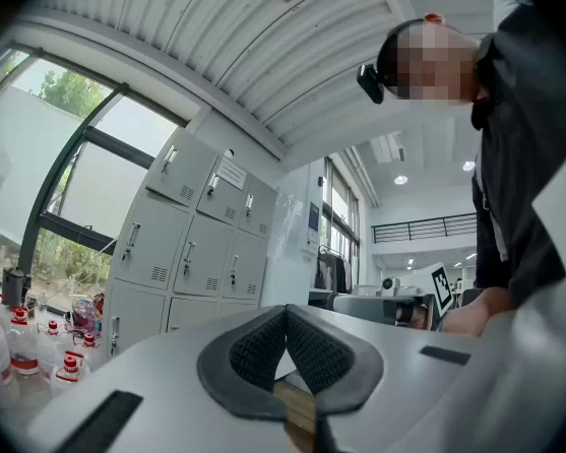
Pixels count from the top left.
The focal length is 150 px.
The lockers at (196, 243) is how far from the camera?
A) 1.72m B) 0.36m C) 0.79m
C
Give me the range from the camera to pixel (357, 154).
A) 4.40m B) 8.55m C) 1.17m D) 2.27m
A
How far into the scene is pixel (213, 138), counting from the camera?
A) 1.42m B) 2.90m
A
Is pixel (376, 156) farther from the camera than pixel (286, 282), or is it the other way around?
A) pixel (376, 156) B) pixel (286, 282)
A
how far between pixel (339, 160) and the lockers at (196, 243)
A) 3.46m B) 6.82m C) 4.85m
C
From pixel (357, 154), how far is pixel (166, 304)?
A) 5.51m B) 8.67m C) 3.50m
A
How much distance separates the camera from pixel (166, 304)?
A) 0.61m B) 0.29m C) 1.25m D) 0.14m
A
